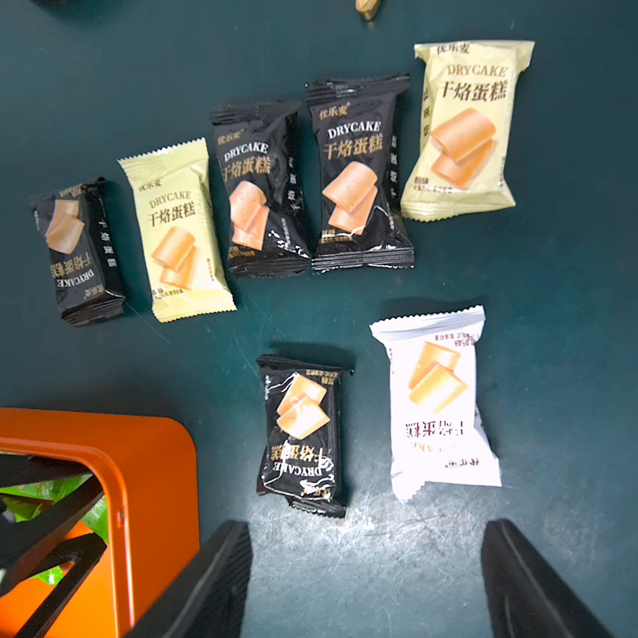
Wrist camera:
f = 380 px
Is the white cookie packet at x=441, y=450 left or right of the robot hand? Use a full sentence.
Relative to the gripper, the white cookie packet at x=441, y=450 is on the right.
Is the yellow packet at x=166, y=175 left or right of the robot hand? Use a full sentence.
Relative to the gripper, the yellow packet at x=166, y=175 is on the left.
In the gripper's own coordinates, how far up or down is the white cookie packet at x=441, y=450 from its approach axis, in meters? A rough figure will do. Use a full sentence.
In the gripper's own frame, the vertical correction needed to align with the white cookie packet at x=441, y=450 is 0.05 m down.
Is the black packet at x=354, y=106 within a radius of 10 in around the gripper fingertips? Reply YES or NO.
YES
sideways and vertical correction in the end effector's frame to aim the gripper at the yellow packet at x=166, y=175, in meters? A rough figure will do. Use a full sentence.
The alignment correction needed for the yellow packet at x=166, y=175 in the gripper's frame is 0.11 m left and 0.07 m up.
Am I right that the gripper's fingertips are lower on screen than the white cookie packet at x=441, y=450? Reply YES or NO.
YES.
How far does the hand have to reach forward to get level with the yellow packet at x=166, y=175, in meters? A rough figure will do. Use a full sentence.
The yellow packet at x=166, y=175 lies ahead of the gripper tips, along the gripper axis, by 0.17 m.
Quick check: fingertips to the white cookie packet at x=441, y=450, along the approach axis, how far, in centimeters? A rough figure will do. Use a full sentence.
For the fingertips to be even with the white cookie packet at x=441, y=450, the arm must advance 8 cm.
